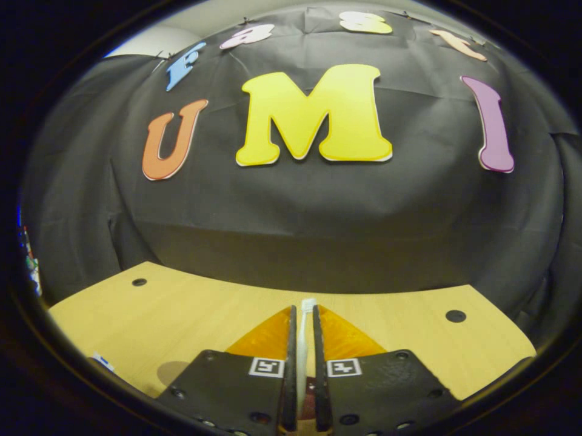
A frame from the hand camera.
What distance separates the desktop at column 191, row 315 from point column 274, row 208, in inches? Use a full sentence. The distance of the desktop at column 191, row 315 from point column 274, row 208 is about 12.5 inches.
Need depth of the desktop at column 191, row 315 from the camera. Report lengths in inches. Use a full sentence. The image puts the desktop at column 191, row 315 at a depth of 12.5 inches.
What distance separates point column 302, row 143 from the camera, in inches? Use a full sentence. The distance from the camera to point column 302, row 143 is 14.8 inches.
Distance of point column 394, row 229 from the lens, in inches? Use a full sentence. As far as I can tell, point column 394, row 229 is 13.6 inches from the camera.
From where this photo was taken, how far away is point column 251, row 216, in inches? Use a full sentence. The estimated depth of point column 251, row 216 from the camera is 16.4 inches.
